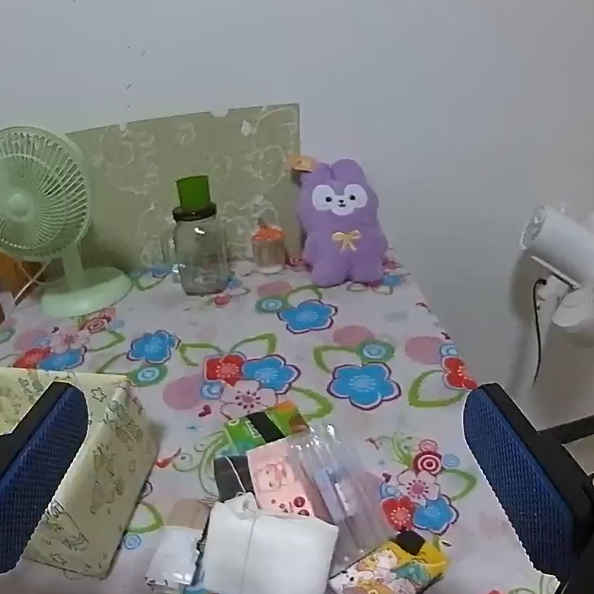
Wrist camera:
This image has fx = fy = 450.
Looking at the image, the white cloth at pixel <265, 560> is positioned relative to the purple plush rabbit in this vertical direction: down.
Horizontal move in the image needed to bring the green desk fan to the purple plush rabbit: right.
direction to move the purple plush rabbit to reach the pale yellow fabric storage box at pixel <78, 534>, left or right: left
